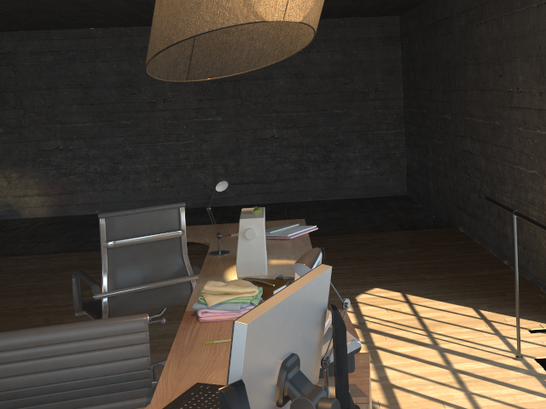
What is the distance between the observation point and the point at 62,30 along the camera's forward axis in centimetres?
1050

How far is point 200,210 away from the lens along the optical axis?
10671 mm

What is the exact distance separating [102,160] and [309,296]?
30.7 ft

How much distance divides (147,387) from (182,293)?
1360 millimetres

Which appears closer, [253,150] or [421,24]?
[421,24]

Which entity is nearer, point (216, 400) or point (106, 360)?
point (216, 400)

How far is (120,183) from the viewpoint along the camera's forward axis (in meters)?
10.8

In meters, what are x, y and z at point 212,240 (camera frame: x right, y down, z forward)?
(-0.33, 0.20, 4.31)

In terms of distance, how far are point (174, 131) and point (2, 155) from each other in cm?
237

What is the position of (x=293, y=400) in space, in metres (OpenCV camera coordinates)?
(0.05, 0.43, 1.72)

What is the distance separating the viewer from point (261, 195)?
428 inches

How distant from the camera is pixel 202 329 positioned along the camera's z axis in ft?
9.03

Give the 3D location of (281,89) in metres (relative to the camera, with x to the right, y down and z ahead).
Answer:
(0.11, -1.64, 10.63)

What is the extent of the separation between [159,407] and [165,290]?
1.80m

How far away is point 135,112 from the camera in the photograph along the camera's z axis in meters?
10.7

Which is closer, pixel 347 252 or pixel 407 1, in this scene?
pixel 347 252

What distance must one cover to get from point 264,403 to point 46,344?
1.07 metres

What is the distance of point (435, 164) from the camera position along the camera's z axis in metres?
8.79

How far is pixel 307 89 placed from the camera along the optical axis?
34.9 feet

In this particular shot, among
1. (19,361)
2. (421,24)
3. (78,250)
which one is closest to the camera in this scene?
(19,361)

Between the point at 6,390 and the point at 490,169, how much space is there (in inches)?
196

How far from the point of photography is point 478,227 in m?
7.09

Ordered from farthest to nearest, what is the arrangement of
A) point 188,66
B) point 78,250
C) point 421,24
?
point 421,24 > point 78,250 > point 188,66
